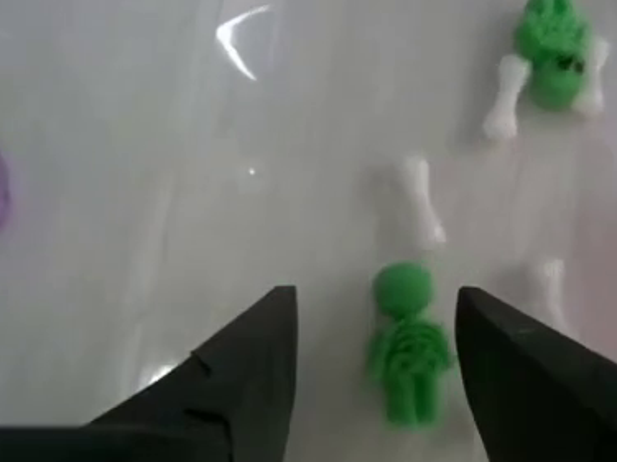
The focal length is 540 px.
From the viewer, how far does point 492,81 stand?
14.5 centimetres

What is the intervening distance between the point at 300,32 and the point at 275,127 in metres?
0.030

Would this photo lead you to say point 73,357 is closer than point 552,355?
No

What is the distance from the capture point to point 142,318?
116 millimetres

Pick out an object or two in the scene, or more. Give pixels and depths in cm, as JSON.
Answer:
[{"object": "white bone", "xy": [417, 203], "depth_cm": 13.0}]

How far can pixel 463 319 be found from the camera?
0.101 m

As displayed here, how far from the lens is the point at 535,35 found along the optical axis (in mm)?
141

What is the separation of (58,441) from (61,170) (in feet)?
0.333

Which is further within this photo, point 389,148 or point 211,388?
point 389,148

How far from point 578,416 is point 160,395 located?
5.1 cm

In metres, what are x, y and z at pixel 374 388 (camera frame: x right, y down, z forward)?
(0.014, 0.034, 0.116)

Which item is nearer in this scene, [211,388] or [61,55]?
[211,388]

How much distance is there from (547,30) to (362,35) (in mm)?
50

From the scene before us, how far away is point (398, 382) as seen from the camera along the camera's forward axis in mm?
111

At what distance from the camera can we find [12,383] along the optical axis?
110 mm

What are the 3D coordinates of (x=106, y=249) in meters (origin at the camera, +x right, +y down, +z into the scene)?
(-0.044, 0.004, 0.120)

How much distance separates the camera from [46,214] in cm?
12.1

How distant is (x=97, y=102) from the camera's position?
0.131 m
